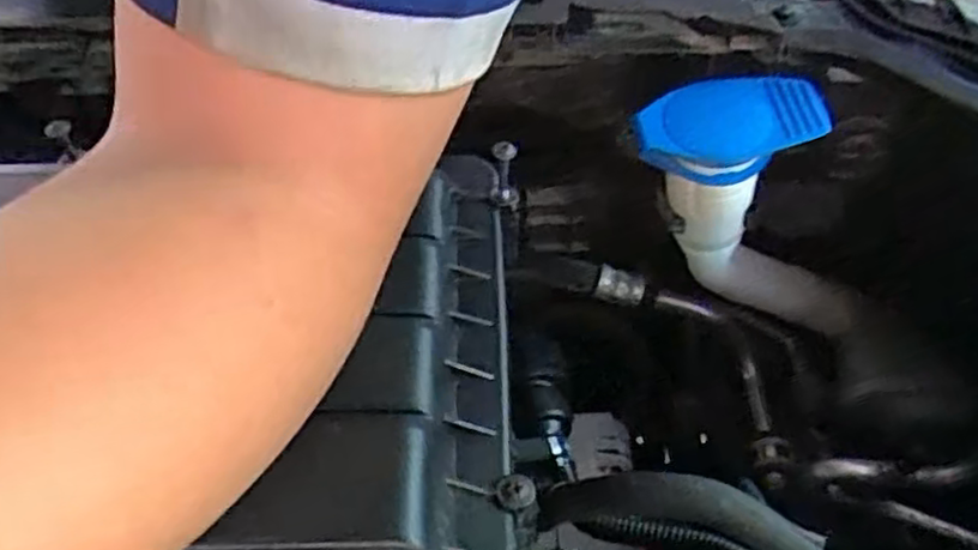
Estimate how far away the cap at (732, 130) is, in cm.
45.7
